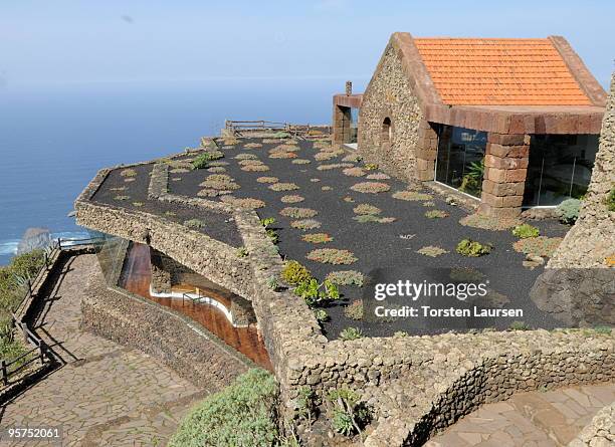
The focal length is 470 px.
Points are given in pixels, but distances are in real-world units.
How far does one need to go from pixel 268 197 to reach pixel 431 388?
657 inches

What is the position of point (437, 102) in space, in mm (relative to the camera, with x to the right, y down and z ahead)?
(6885, -6380, 25062)

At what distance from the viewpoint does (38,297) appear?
99.6 ft

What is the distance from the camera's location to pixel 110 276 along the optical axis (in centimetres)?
2869

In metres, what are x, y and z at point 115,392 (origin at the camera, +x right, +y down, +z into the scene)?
(-8.02, 7.03, 19.73)

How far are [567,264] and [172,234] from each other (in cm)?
1496

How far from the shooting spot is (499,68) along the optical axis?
2769 cm

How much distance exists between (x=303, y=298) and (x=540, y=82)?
2165cm

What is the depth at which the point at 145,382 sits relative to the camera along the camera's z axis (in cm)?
2039

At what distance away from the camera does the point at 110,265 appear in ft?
101

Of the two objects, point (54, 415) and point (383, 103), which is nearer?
point (54, 415)

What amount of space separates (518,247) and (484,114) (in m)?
6.37

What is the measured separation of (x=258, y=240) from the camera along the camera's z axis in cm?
1839

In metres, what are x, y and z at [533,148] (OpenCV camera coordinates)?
(10.69, -3.57, 22.44)

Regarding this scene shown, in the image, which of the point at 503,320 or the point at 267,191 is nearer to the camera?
the point at 503,320

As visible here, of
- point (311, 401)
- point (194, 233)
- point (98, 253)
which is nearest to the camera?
point (311, 401)

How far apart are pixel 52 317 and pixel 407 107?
24.2 metres

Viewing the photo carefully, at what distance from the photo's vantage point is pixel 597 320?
12.9 meters

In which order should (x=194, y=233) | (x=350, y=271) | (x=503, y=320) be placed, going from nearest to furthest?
(x=503, y=320) → (x=350, y=271) → (x=194, y=233)

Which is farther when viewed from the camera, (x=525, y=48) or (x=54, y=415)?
(x=525, y=48)

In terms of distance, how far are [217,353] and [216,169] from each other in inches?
658

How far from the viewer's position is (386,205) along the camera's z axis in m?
24.1

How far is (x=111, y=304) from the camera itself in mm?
25266
